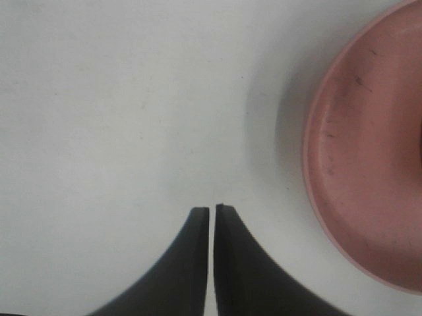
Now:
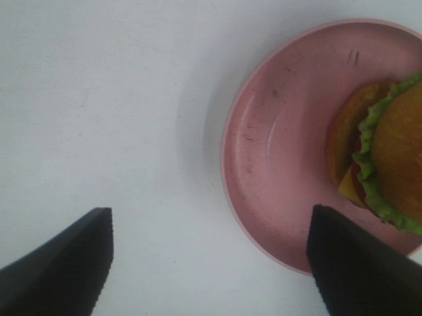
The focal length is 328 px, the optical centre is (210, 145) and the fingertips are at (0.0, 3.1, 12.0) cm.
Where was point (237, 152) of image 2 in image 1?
[319, 151]
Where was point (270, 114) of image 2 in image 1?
[354, 105]
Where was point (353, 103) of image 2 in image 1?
out of view
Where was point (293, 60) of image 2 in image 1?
[380, 42]
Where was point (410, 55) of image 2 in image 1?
out of view
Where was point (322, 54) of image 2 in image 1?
[415, 31]
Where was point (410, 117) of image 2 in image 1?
out of view
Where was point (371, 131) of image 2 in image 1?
out of view
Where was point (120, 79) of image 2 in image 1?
[181, 75]
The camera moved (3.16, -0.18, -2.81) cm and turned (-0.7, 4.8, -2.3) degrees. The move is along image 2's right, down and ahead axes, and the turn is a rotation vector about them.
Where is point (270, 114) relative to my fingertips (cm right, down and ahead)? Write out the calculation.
In image 1: (354, 105)
Lens distortion: small
Without the rotation = (354, 105) rotated by (0.7, -4.8, 2.3) degrees = (324, 107)
Disparity in x = 324 - 270 = 54 px
Pixels from centre = 324 - 210 = 114 px
Depth = (focal length * move right - pixels from centre * move ahead) / disparity = (328 * 3.16 - 114 * (-2.81)) / 54 = (1036.48 - (-320.34)) / 54 = 1356.82 / 54 = 25.1 cm
Right of the camera = (x - centre x) * depth / focal length = (270 - 210) * 25.1 / 328 = 4.6 cm
Down from the camera = (y - centre y) * depth / focal length = (114 - 145) * 25.1 / 328 = -2.4 cm
From the fingertips = (right, down, depth) - fingertips = (4.6, -2.4, 25.1) - (0.0, 3.1, 12.0) = (4.6, -5.5, 13.1) cm
Would closing now pinch that exact spot? no
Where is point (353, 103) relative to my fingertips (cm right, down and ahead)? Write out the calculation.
In image 1: out of view, so can't triangulate
Depth: about 25.7 cm
Right of the camera = (x - centre x) * depth / focal length = (353 - 210) * 25.7 / 328 = 11.2 cm
Down from the camera = (y - centre y) * depth / focal length = (103 - 145) * 25.7 / 328 = -3.3 cm
From the fingertips = (right, down, depth) - fingertips = (11.2, -3.3, 25.7) - (0.0, 3.1, 12.0) = (11.2, -6.4, 13.7) cm
Would closing now pinch that exact spot? no
